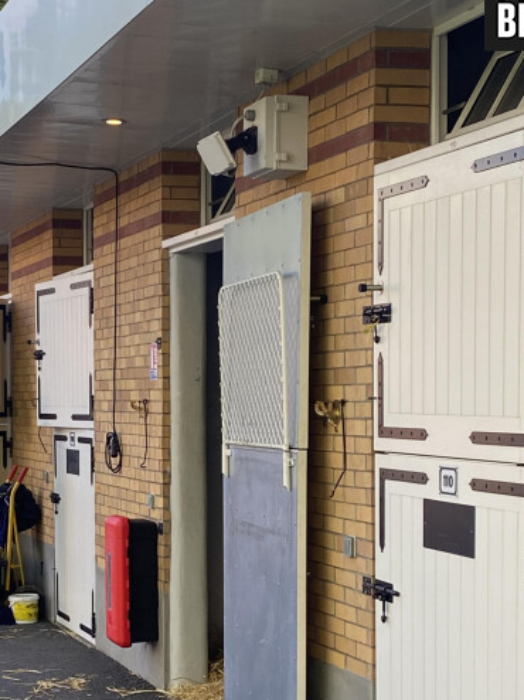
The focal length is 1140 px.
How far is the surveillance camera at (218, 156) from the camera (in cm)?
596.5
